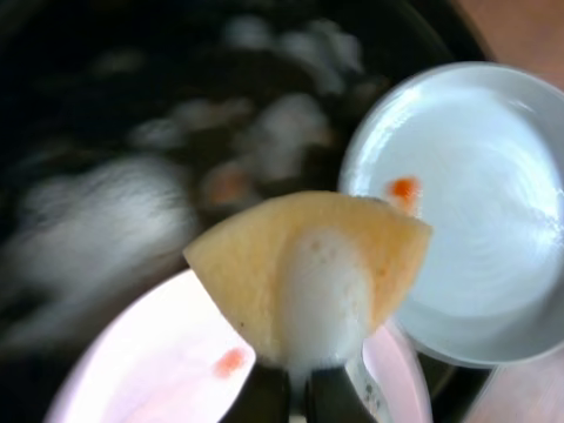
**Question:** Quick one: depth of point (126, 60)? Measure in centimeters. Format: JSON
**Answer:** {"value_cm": 21.2}

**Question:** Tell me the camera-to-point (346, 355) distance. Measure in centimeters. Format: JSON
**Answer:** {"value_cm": 7.9}

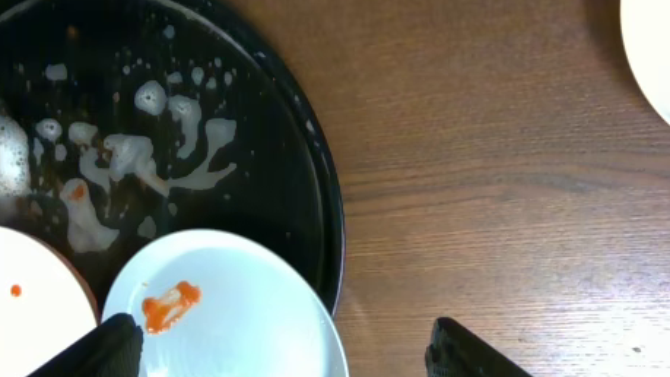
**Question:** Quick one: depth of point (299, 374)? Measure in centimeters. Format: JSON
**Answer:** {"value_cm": 32.5}

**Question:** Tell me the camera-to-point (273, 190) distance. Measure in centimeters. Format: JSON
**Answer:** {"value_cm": 31.4}

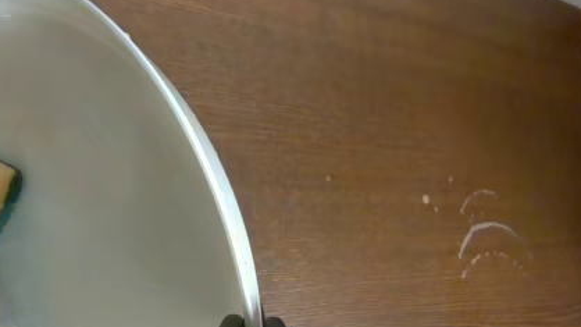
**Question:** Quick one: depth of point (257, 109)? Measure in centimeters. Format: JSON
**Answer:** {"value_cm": 34.6}

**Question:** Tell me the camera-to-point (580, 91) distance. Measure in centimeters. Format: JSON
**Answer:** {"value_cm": 65.2}

